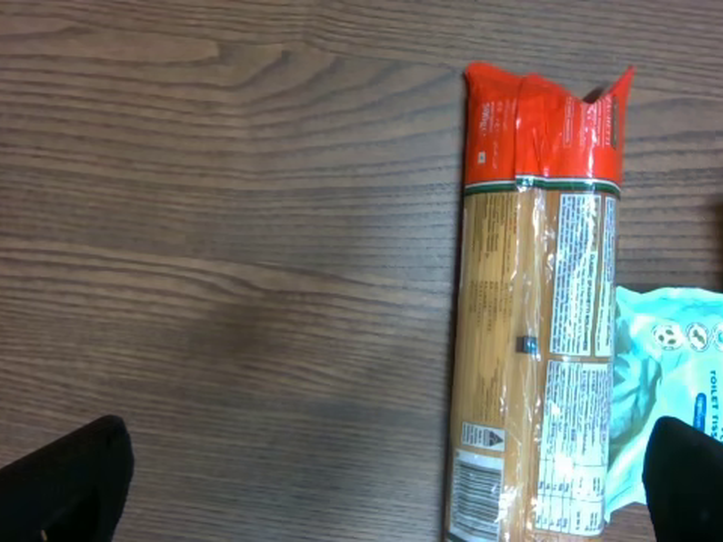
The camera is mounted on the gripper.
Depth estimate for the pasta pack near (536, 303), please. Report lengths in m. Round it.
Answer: 0.23 m
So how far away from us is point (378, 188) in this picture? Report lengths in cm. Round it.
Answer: 27 cm
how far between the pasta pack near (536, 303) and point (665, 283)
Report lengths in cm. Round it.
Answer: 10 cm
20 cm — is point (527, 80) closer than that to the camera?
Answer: nope
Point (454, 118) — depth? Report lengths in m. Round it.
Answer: 0.27 m
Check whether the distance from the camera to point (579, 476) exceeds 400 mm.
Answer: nope
